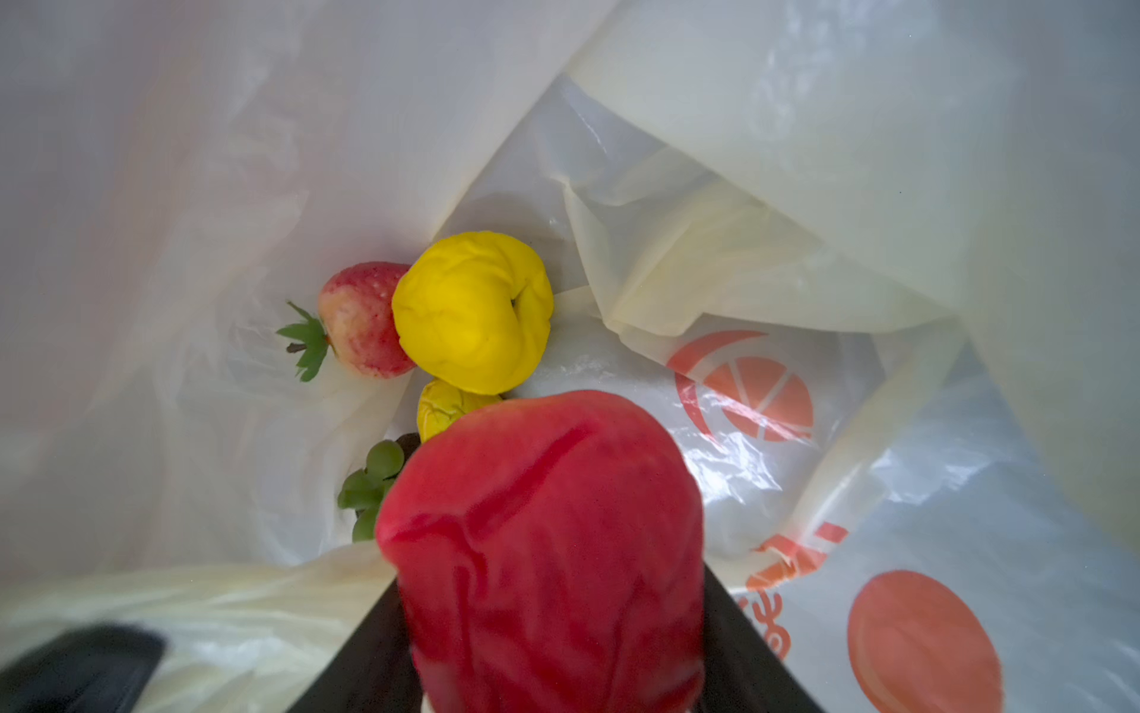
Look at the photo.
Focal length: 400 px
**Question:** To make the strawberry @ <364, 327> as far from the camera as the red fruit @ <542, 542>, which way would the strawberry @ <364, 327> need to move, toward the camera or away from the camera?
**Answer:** Toward the camera

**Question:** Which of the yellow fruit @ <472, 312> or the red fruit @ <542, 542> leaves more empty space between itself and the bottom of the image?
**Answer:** The yellow fruit

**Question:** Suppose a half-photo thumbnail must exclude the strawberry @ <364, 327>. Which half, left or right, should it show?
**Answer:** Right

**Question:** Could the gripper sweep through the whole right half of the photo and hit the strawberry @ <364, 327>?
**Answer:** No

